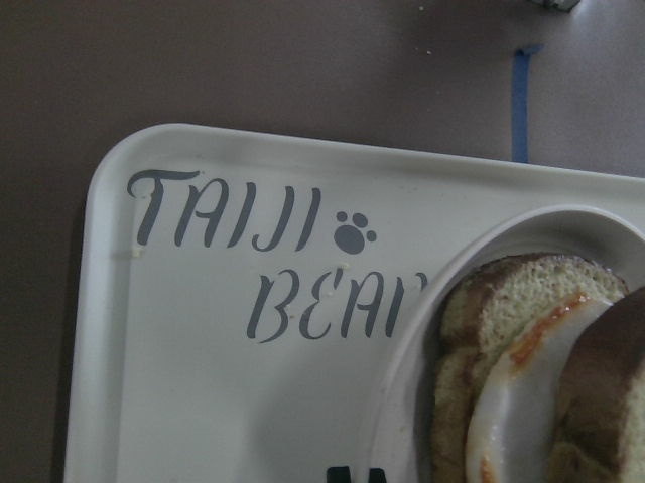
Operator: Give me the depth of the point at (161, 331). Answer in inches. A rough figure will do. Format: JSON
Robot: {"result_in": 7}
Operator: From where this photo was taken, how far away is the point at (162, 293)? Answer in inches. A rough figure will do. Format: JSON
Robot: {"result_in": 7}
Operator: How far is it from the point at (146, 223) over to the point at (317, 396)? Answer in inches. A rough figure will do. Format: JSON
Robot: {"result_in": 4}
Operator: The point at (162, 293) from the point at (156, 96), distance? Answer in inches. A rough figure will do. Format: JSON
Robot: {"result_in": 3}
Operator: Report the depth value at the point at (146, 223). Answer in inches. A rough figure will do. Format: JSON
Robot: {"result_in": 7}
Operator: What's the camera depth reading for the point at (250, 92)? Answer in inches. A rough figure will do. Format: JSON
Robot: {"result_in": 8}
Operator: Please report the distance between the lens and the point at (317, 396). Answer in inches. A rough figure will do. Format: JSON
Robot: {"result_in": 8}
